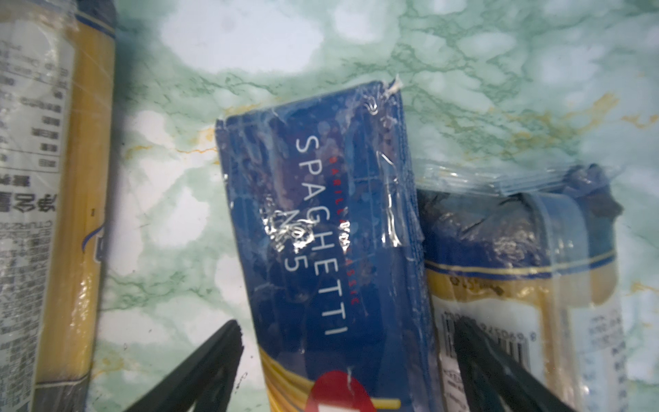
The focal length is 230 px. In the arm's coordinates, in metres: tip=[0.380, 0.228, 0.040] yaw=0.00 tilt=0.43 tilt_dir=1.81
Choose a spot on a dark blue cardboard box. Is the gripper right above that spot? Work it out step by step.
Dark blue cardboard box: pixel (339, 232)
Going straight down, the gripper lands at: (343, 331)
Error right in the image ≈ -0.001 m
Error up in the image ≈ 0.039 m
Image right, in the arm's axes = (cos(yaw), sin(yaw)) = (cos(0.00), sin(0.00)) = (1.000, 0.000)
Image up, in the arm's axes = (-sin(yaw), cos(yaw)) = (0.000, 1.000)
Move = error right × image right + error up × image up = -0.001 × (1.000, 0.000) + 0.039 × (0.000, 1.000) = (-0.001, 0.039) m
New position = tip + move = (0.380, 0.228) + (-0.001, 0.039) = (0.379, 0.267) m
Length of the move = √((-0.001)² + 0.039²) = 0.039 m
Lined up (within 0.02 m)? 0.039 ≥ 0.02, so no
